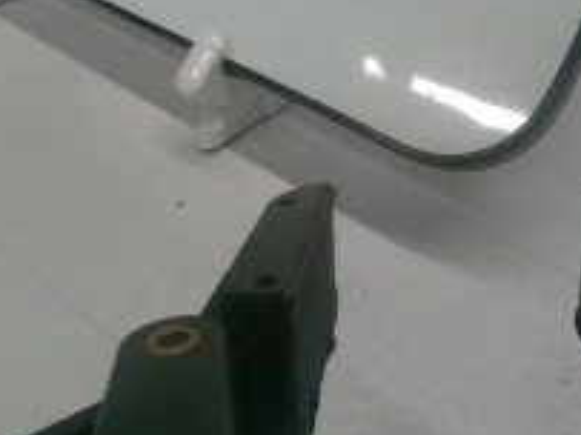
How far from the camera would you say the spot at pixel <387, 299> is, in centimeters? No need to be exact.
18cm.

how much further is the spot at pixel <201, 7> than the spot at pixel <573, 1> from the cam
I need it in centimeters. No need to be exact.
7cm.

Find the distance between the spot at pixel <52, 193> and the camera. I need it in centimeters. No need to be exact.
23cm.

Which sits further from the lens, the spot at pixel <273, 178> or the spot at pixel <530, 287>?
The spot at pixel <273, 178>.

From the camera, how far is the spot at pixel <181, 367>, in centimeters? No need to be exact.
7cm.

